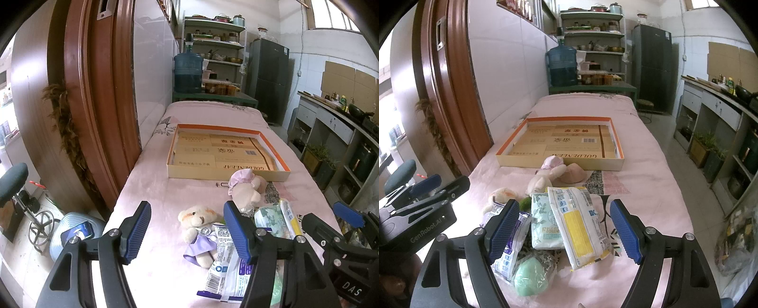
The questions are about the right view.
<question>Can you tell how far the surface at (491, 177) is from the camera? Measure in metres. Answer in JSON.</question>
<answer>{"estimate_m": 0.314}</answer>
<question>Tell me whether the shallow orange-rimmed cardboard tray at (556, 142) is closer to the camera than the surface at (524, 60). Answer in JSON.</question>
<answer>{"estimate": true}</answer>
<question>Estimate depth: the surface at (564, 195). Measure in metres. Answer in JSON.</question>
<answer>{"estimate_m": 0.177}</answer>
